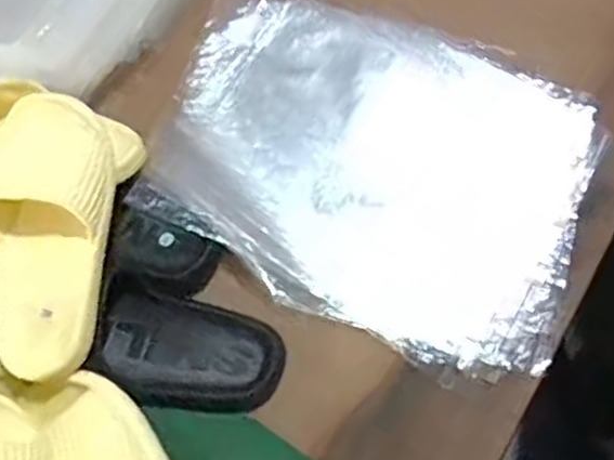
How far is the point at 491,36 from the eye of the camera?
2.785ft

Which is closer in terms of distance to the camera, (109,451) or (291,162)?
(109,451)

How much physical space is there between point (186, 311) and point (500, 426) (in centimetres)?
31.1

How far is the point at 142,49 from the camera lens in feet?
2.450

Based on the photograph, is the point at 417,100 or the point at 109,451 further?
the point at 417,100

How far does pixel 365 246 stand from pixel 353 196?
2.13 inches

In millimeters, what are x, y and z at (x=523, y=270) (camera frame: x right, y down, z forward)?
(211, 40, 684)

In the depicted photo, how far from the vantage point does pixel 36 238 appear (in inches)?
25.74

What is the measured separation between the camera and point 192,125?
756mm

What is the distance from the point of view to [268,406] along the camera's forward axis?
2.222 feet

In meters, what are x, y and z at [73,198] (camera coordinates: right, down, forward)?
(-0.188, -0.027, 0.637)

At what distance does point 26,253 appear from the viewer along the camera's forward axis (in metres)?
0.654

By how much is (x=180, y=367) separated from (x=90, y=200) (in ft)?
0.551

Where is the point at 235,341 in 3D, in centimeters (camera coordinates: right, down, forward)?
(-6.2, 10.2, 69.4)

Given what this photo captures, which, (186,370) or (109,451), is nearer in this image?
(109,451)

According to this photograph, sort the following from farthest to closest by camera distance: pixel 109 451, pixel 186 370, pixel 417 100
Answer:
pixel 417 100 → pixel 186 370 → pixel 109 451

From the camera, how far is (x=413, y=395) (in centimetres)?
67.8

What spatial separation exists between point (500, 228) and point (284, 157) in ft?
0.755

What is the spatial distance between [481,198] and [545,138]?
9.5 cm

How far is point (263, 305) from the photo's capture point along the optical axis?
2.304ft

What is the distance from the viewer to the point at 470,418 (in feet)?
2.189

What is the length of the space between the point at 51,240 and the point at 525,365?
43.9 cm

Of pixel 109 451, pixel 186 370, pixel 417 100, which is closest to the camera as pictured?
pixel 109 451
